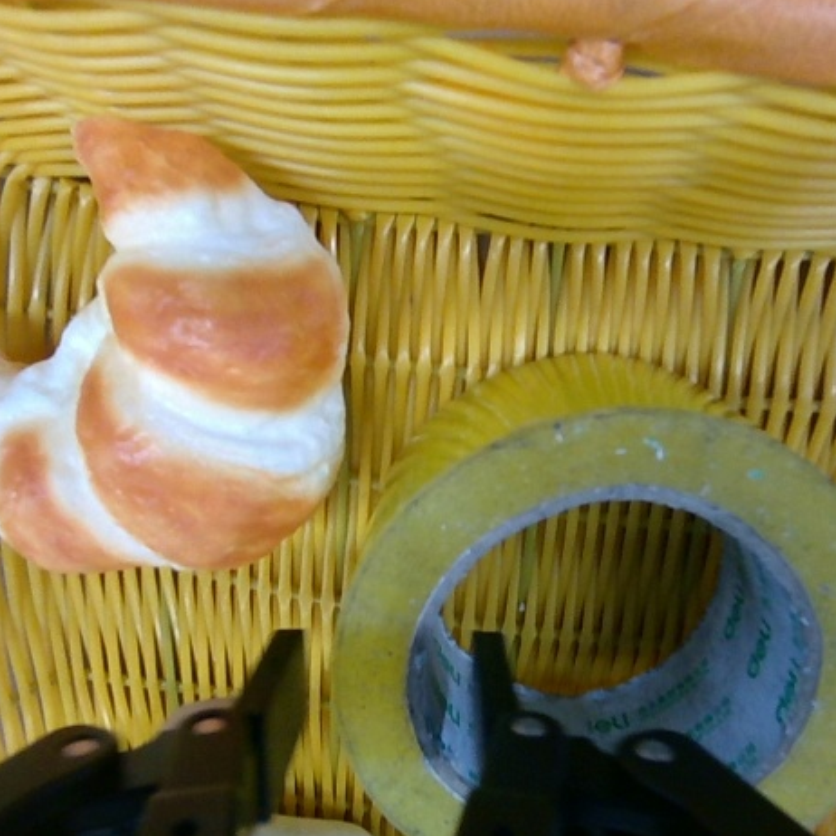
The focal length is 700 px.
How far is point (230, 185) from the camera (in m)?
0.128
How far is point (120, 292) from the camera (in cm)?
12.7
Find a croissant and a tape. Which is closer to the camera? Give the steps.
Croissant: at (152, 382), depth ≈ 12.5 cm
Tape: at (641, 614), depth ≈ 18.9 cm
Comparison: 12.5 < 18.9
Answer: croissant
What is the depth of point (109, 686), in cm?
20.5
